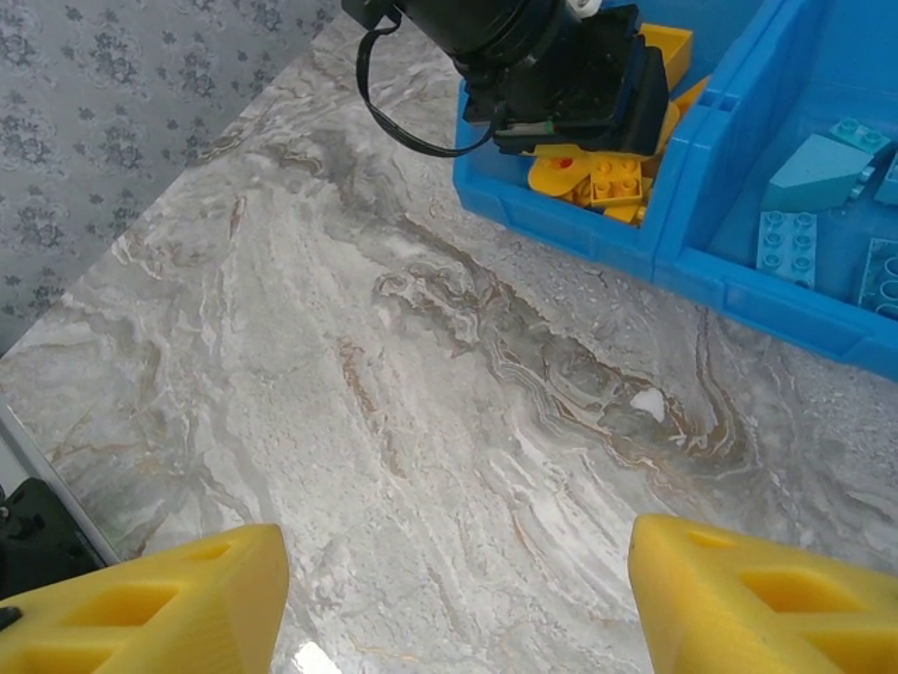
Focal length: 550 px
Q1. If the blue brick near (849, 132) were shoved to the left across the picture, would it head toward the edge or the middle?
A1. The middle

Q2. After turning this image 90 degrees to the left, is the blue brick near (849, 132) in the top or bottom half?
A2. Top

Q3. From the camera's view, which side of the blue lego near (787, 235), left or right, is nearer to the gripper?
A3. Left

Q4. Which side, left or right, should the arm veer to avoid clipping the blue lego near (787, 235)?
A4. Left

